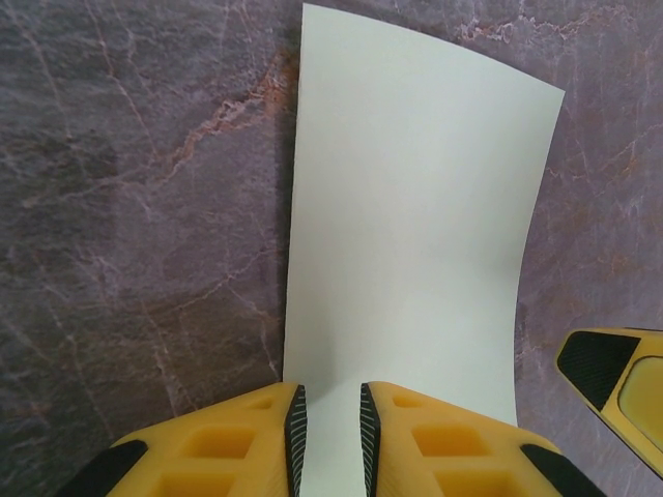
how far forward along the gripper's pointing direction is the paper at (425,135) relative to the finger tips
about 0.043 m
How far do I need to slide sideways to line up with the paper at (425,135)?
right by 0.025 m
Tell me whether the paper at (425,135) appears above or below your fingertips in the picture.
above
